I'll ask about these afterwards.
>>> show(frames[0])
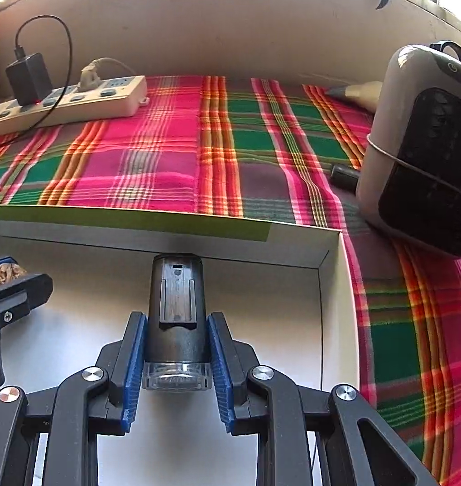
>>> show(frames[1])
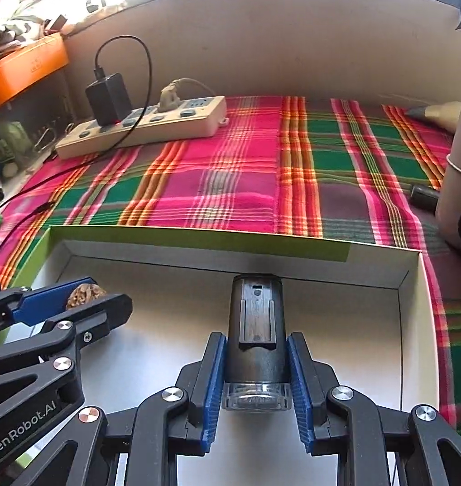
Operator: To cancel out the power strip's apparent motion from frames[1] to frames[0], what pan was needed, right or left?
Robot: left
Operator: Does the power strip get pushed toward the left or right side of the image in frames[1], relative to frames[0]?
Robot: right
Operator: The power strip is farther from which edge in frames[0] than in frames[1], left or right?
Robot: right
